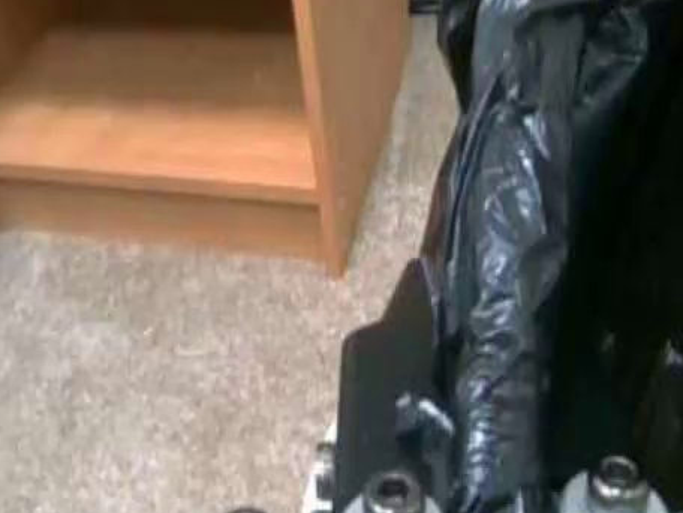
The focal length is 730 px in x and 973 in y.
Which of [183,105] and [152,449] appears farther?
[183,105]

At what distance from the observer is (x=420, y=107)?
2.515 ft

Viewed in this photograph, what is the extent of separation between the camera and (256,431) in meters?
0.527

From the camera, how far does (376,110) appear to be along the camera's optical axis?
71.2 cm

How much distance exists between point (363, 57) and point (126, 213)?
0.782 feet

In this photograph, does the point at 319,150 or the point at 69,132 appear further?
the point at 69,132

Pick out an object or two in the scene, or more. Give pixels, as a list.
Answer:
- black bag (511, 275)

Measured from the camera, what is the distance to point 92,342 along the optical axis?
613mm

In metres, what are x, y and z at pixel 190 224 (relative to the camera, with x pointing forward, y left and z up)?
(0.658, 0.133, 0.021)

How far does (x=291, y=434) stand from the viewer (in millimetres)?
523

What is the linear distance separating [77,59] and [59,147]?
0.410 feet

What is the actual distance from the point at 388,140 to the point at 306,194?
16.5 centimetres

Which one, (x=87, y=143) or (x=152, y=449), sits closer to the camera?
(x=152, y=449)

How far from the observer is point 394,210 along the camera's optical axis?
670 millimetres

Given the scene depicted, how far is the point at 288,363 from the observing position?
1.849ft

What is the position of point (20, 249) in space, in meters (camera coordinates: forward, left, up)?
(0.702, 0.304, 0.004)

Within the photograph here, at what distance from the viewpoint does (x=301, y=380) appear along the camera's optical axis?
1.812 feet

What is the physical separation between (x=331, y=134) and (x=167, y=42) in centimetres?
27.1
